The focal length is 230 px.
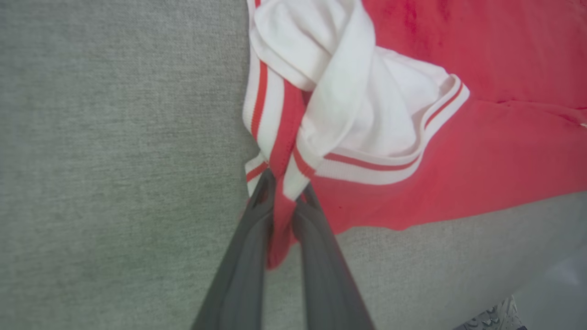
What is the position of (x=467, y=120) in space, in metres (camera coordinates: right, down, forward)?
(0.140, -0.029, 0.174)

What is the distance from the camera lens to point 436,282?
0.174m

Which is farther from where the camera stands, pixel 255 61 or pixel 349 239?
pixel 349 239

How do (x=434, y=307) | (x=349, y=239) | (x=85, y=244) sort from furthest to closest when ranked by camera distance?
(x=434, y=307) > (x=349, y=239) > (x=85, y=244)

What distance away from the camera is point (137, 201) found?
4.14 inches

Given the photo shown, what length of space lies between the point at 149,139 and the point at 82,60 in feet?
0.157

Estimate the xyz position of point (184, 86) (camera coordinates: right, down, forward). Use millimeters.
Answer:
(-55, -36, 113)

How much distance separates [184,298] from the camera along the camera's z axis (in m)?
0.112

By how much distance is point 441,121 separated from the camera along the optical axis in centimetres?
13.7

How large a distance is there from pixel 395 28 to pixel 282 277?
0.179 meters

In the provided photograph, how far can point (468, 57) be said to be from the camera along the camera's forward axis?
178mm

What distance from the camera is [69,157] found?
0.320ft

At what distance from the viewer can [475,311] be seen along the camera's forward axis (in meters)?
0.195

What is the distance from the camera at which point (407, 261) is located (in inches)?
6.38

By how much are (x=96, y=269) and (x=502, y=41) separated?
0.340 m

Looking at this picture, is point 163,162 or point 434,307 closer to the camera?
point 163,162

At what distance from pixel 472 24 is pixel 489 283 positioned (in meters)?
0.234
